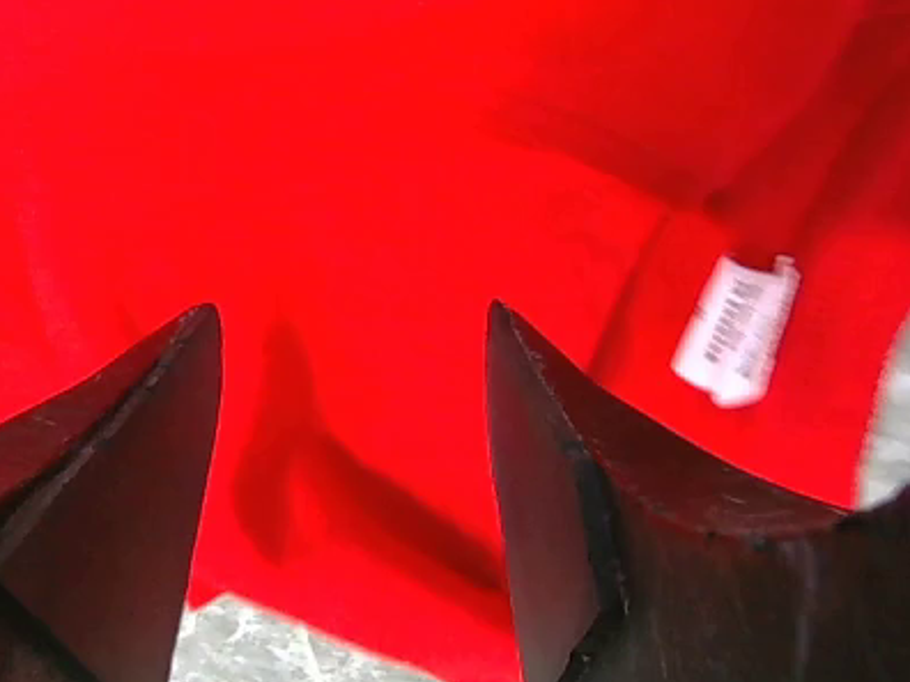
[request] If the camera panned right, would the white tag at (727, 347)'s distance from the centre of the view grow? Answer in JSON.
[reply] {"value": "no"}
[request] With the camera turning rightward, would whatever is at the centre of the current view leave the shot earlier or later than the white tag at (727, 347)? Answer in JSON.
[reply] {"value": "earlier"}
